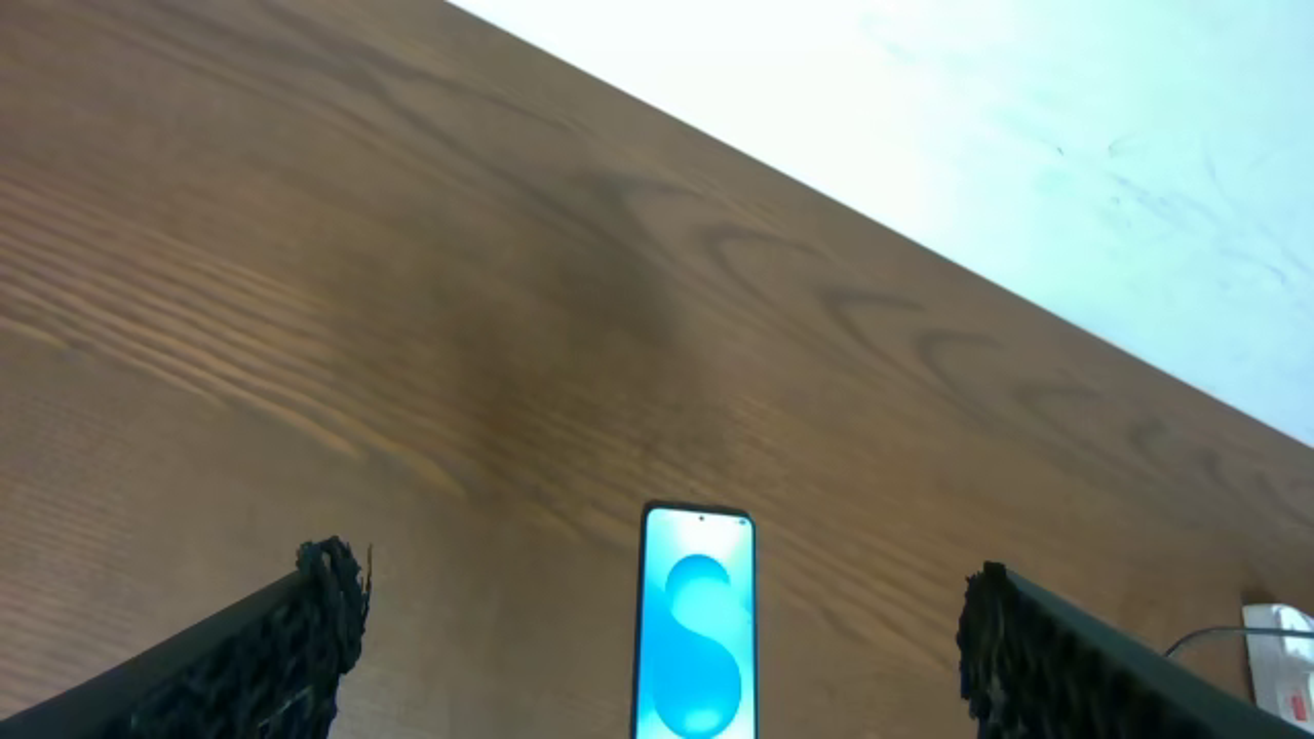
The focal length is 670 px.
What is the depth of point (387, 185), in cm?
44.3
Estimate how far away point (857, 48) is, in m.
0.463
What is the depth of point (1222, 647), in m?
0.551
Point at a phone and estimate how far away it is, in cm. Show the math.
Pixel: (694, 623)
Opposite edges: (637, 619), (754, 619)
Size in pixels = 754 - 637 = 117 px
Actual size ≈ 7.4 cm
Distance from the camera = focal length * actual size / size in pixels = 670 * 7.4 / 117 = 42.4 cm
